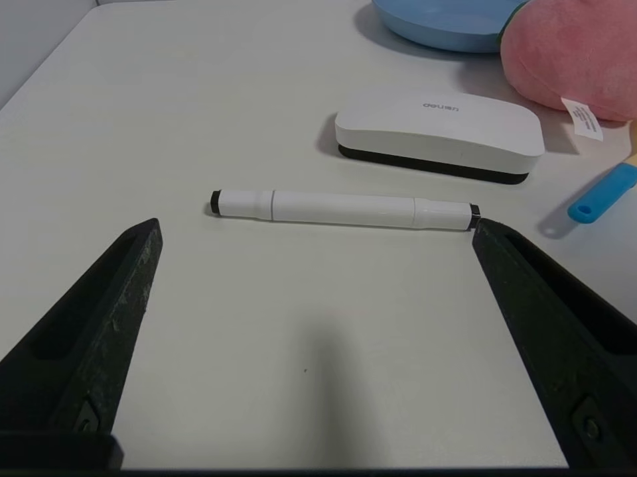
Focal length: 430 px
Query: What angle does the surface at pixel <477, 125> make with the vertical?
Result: 82°
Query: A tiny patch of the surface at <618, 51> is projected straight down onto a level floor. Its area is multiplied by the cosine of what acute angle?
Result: 58°
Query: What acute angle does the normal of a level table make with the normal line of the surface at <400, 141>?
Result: 86°
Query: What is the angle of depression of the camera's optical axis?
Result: 46°
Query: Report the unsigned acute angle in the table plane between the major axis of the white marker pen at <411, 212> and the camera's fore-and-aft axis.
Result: 88°
